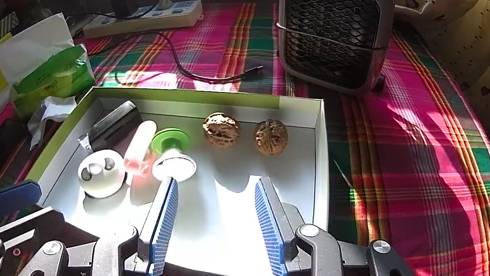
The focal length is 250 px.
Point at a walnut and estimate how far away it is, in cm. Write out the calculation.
Position in the image: (270, 135)
Edges: (271, 119), (271, 155)
Apparent size = 155 - 119 = 36 px
True size ≈ 2.9 cm
Distance = focal length · true size / apparent size = 250 · 2.9 / 36 = 20.1 cm
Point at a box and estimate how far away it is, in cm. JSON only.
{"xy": [216, 232], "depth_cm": 16.5}
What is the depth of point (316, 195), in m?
0.169
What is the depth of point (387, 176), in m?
0.171
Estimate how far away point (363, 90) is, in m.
0.220
